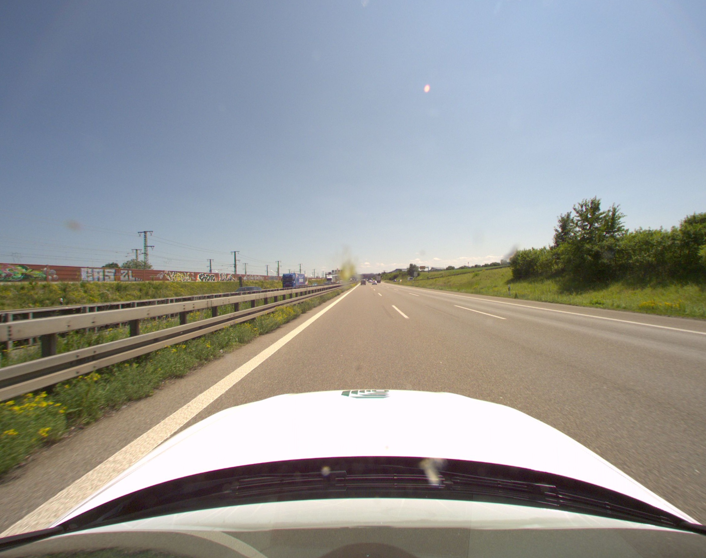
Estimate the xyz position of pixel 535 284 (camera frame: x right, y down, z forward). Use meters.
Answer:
(20.89, 0.62, 32.79)

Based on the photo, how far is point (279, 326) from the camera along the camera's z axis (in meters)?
10.0

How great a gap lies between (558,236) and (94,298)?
56826 mm

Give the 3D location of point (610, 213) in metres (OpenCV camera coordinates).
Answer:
(24.42, -6.13, 26.89)

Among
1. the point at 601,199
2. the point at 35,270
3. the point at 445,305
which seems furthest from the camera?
the point at 35,270

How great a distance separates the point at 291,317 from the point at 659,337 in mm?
11132

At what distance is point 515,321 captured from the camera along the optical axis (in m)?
10.3

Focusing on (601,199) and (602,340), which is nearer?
(602,340)

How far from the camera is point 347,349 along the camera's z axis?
6466 millimetres

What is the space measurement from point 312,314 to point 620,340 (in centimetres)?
1076

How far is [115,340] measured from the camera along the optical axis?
16.8 feet

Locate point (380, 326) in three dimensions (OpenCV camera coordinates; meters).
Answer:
(0.91, 1.57, 9.72)

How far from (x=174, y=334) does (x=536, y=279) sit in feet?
130

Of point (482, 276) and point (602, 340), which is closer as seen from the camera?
point (602, 340)

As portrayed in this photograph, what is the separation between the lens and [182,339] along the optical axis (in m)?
5.64

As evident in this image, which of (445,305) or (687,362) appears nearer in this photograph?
(687,362)

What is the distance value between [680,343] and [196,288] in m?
66.5

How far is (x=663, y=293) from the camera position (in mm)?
18303

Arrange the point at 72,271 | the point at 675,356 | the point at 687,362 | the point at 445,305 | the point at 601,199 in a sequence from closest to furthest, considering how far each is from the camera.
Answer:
the point at 687,362
the point at 675,356
the point at 445,305
the point at 601,199
the point at 72,271

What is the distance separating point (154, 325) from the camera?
6.89 meters

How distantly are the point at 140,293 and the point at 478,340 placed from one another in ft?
166

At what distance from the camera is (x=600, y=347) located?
616 cm

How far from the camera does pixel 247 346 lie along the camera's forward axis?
6.97 metres
